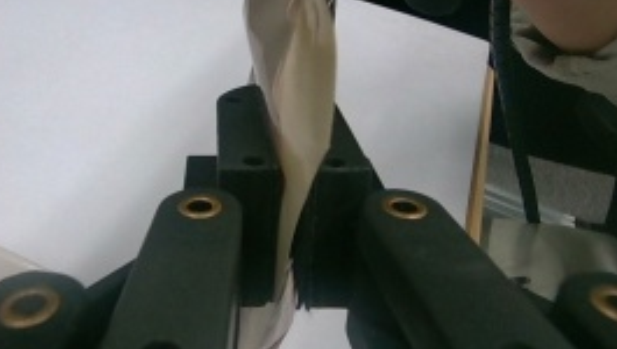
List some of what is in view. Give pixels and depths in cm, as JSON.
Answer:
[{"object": "twisted packet", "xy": [299, 40], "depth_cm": 8.4}]

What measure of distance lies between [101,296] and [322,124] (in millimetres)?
44

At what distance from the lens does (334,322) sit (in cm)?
26.0

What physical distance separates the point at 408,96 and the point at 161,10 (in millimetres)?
243

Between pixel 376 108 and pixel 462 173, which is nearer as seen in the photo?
pixel 462 173

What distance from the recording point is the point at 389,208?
3.15 inches

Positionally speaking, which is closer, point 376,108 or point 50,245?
point 50,245

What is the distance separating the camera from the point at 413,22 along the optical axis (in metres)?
0.56

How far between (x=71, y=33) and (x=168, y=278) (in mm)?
409

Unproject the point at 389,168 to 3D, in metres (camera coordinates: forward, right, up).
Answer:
(0.362, 0.055, 0.005)

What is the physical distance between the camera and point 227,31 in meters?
0.46

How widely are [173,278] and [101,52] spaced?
1.251 ft

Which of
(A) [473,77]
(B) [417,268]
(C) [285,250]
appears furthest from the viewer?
(A) [473,77]

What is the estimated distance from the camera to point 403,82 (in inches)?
18.02

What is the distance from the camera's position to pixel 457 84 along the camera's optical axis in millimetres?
473

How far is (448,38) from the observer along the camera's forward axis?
545 millimetres

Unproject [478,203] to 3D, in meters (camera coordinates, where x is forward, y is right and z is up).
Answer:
(0.356, 0.111, -0.019)

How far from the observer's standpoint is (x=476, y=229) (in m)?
0.34
